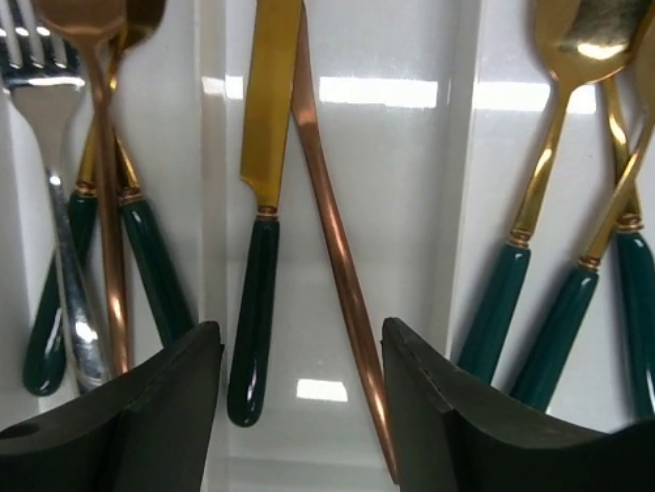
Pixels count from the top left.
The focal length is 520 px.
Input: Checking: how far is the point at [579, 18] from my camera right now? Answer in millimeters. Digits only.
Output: 152
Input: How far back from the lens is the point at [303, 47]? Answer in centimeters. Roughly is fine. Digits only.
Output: 17
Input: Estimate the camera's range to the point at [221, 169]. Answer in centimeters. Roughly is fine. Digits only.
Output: 18
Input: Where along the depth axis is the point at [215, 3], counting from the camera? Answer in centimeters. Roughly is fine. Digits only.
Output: 17
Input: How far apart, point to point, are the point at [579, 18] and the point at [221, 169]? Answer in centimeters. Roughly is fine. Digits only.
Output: 12
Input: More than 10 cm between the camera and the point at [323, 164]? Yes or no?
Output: Yes
